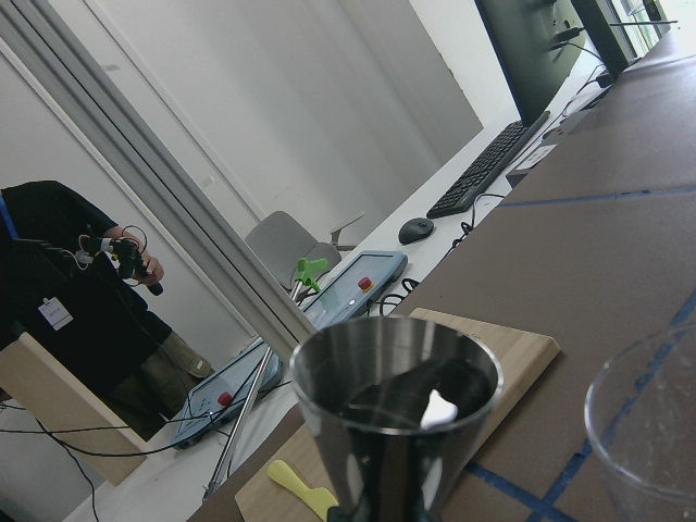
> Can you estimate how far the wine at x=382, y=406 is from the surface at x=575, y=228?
52.5 centimeters
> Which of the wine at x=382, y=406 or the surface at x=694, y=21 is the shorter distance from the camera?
The wine at x=382, y=406
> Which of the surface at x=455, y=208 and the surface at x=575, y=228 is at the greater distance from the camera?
The surface at x=455, y=208
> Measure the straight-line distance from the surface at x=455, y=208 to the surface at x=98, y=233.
108.7 centimeters
